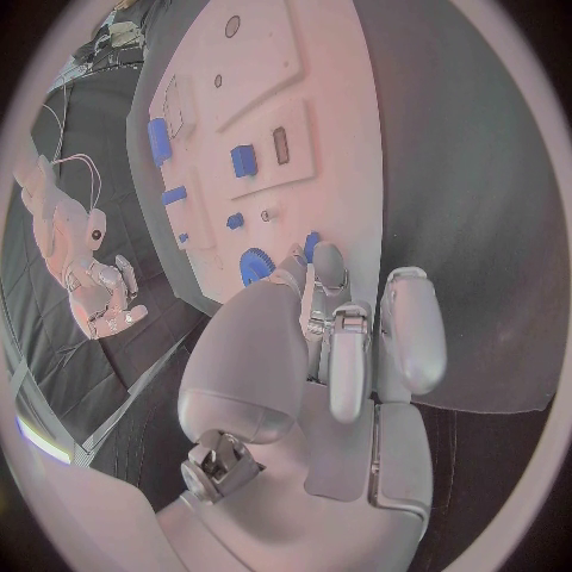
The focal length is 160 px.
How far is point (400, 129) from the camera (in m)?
0.075
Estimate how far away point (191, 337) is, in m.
1.126
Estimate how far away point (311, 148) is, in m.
0.106
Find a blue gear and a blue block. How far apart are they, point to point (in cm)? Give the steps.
Blue gear: at (256, 265), depth ~ 19.2 cm
Blue block: at (243, 155), depth ~ 12.2 cm
Offset in the image plane ~ 7.2 cm
Depth offset = 19.2 - 12.2 = 7.0 cm
Total distance = sqrt(offset in the image plane**2 + depth offset**2) = sqrt(7.2**2 + 7.0**2) = 10.0 cm
